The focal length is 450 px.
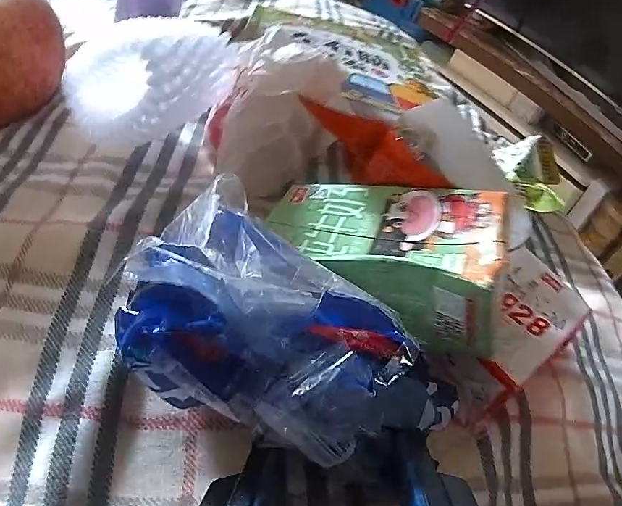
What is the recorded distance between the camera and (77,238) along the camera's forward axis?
0.159m

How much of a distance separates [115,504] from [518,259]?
0.604 feet

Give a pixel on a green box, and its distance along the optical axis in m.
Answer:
[408,257], 0.125 m

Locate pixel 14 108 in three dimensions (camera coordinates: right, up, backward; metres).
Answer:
(-0.158, 0.085, -0.194)

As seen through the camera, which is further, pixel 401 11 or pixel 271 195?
pixel 401 11

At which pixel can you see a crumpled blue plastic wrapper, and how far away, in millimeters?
(269, 345), 93 millimeters

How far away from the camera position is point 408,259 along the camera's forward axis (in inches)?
4.87

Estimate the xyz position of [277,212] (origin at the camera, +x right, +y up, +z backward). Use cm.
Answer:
(-1.2, 1.5, -16.3)

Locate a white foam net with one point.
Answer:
[153, 77]

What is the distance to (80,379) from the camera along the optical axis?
121 millimetres

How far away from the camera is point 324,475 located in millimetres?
121

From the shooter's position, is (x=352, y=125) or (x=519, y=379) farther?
(x=352, y=125)

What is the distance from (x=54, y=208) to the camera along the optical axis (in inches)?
6.55

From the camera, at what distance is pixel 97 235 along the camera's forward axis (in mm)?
163

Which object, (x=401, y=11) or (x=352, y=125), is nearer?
(x=352, y=125)

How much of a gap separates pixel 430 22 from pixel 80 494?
1.408 m

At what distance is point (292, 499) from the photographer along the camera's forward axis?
0.113 metres

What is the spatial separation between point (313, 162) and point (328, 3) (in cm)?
42.4

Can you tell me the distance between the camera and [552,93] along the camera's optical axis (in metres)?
1.005

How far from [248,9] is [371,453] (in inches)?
16.81
